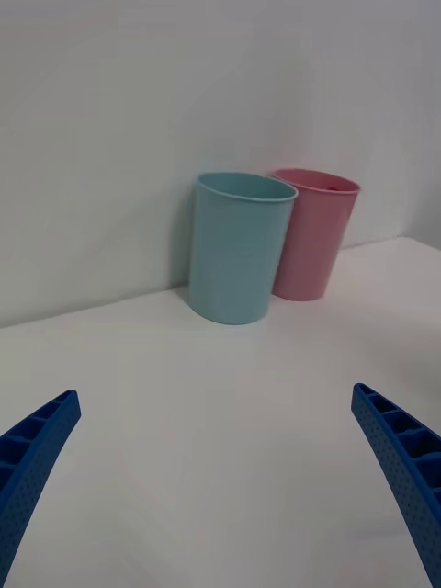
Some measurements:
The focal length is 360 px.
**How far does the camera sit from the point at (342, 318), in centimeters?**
68.8

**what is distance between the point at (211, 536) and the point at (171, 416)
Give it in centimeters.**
14.5

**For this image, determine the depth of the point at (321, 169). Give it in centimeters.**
77.8

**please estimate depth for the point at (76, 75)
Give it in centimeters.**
45.2

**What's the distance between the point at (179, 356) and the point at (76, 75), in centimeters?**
39.9

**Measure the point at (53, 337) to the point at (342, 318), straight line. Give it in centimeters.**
50.7

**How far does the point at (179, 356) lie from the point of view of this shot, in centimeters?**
54.3

